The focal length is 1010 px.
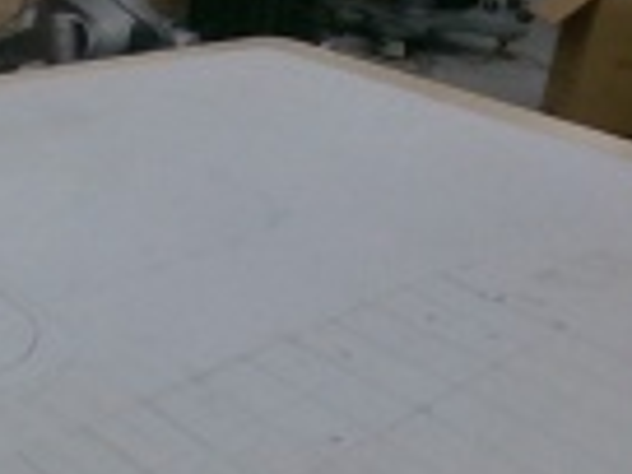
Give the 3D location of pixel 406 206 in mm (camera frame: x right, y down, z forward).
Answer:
(36, -11, 424)

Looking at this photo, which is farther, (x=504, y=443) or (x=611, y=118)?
(x=611, y=118)

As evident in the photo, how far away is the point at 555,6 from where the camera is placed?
9.417ft

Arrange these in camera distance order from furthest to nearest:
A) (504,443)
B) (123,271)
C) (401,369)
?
(123,271) > (401,369) > (504,443)

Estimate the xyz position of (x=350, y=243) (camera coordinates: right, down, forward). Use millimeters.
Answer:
(12, 3, 378)

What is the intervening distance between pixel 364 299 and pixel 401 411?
67 millimetres

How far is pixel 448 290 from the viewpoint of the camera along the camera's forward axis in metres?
0.353

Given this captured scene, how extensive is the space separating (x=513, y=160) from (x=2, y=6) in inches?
100.95

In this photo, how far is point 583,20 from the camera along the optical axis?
2.821 m

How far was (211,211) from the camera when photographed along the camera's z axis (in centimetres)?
39.2

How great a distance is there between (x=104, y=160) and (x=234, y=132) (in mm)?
79

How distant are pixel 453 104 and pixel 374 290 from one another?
0.258 meters

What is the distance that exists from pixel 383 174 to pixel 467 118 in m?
0.119

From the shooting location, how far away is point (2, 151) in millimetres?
421

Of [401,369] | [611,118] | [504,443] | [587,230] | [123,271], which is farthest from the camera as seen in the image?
[611,118]

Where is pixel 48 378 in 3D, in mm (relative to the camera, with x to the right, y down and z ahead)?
(-72, 38, 265)

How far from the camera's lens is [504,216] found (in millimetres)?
428

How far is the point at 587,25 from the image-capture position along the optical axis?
2799 mm

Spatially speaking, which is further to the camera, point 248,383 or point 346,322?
point 346,322

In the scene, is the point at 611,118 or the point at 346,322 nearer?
the point at 346,322

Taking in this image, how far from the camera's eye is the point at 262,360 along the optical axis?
0.292 metres

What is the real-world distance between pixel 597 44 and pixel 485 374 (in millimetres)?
2644

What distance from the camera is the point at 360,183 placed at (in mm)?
444
